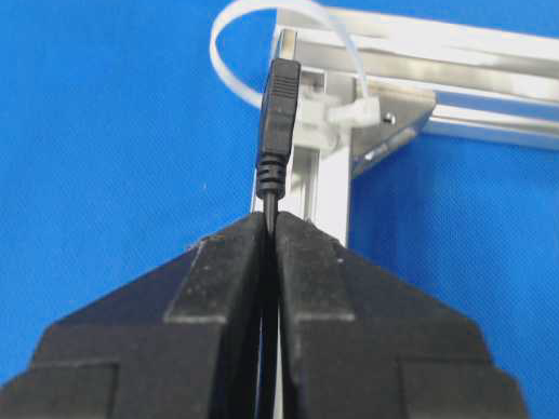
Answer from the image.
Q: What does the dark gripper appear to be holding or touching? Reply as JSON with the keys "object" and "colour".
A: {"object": "thin curved tube or cable", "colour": "white"}
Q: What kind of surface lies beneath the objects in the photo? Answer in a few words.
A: A blue fabric-like surface
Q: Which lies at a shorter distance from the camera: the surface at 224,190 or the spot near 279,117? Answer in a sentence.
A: Of the surface at 224,190 and the spot near 279,117, the one in front from the camera's view is the spot near 279,117.
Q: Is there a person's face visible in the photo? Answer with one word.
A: No
